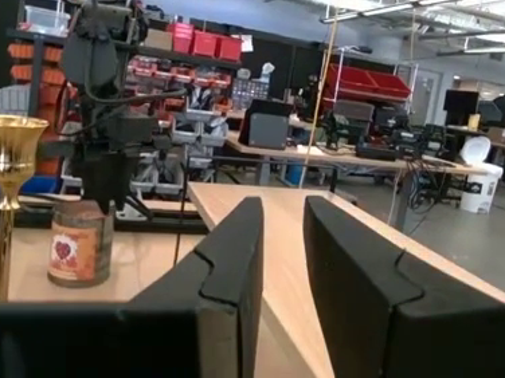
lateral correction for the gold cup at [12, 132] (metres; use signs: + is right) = -0.121
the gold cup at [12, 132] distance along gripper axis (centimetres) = 10.2
